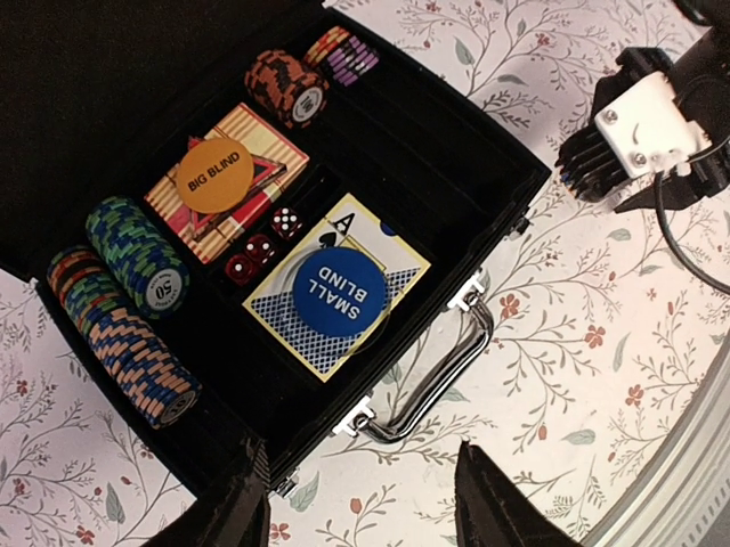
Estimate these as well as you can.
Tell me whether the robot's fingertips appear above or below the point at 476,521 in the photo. Above.
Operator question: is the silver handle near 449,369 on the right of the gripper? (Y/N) Y.
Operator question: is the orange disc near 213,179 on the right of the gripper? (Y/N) N.
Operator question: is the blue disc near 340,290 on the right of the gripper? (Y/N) N.
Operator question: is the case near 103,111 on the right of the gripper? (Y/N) N.
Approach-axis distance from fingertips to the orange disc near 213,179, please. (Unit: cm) Around 14.8 cm.
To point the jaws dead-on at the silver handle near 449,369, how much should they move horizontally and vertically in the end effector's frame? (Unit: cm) Right: 5.3 cm, down: 6.6 cm.
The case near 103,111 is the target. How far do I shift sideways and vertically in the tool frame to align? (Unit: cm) Left: 16.0 cm, up: 9.3 cm.
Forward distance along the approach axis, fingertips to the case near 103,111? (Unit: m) Around 0.150 m.
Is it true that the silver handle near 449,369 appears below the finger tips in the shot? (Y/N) N.
